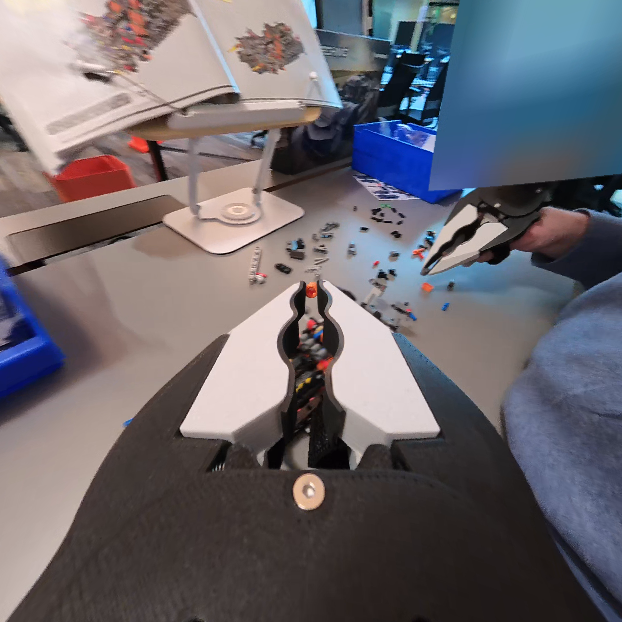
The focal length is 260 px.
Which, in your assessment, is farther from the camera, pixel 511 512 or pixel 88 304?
pixel 88 304

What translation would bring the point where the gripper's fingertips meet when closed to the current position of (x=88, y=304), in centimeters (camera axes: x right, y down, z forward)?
(-27.2, 0.7, 16.6)

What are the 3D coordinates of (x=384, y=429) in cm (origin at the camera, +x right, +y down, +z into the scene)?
(1.8, 2.9, 6.4)

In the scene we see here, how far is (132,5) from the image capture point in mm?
269

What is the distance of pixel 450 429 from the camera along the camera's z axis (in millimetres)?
64

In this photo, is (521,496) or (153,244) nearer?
(521,496)

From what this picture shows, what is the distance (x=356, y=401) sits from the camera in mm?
71

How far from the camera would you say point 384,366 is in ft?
0.266

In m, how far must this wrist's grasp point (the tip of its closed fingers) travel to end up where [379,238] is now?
0.388

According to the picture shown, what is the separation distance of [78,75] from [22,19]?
0.055 meters

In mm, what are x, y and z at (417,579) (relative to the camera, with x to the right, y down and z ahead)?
(16, 41, 39)

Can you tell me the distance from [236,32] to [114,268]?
36.5cm

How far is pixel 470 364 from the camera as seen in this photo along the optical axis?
31.3 cm

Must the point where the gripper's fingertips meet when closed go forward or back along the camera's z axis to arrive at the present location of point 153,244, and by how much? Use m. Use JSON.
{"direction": "forward", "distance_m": 0.264}

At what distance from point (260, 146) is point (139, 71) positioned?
3329 millimetres

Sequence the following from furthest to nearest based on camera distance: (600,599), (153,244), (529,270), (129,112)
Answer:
(529,270) → (153,244) → (129,112) → (600,599)

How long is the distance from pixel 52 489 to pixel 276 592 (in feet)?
0.860

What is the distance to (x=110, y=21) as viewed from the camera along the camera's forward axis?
0.264 metres

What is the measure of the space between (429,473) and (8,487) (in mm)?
302

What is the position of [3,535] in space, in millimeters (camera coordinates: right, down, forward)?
(-208, 152, 176)

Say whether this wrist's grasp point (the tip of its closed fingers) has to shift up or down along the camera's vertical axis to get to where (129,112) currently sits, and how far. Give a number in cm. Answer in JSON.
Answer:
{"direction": "up", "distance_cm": 19.5}

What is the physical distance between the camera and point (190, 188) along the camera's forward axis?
42.1 cm

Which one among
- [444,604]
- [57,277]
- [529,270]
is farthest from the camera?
[529,270]

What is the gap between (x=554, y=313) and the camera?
39.0 cm

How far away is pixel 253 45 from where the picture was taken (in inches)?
14.59

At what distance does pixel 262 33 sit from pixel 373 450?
55.3 cm

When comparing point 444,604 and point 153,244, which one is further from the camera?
point 153,244
